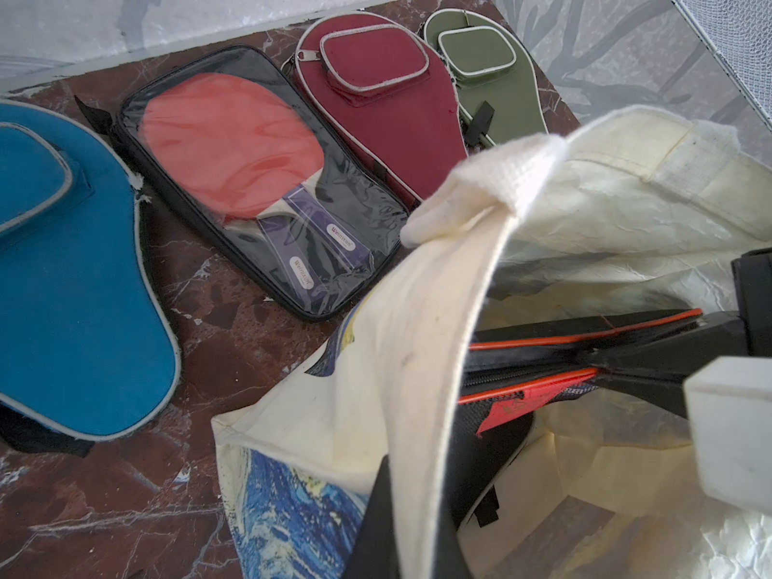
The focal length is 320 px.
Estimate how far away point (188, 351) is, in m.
0.289
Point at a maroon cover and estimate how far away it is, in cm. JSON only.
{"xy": [372, 75], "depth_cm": 38.8}
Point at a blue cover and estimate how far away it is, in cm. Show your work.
Pixel: (60, 338)
Opposite edges: (62, 117), (62, 431)
Size in pixels = 431 - 117 = 314 px
True size ≈ 24.3 cm
Distance from the camera = focal length × true size / size in pixels = 320 × 24.3 / 314 = 24.8 cm
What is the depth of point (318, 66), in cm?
38.1
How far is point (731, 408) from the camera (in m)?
0.077
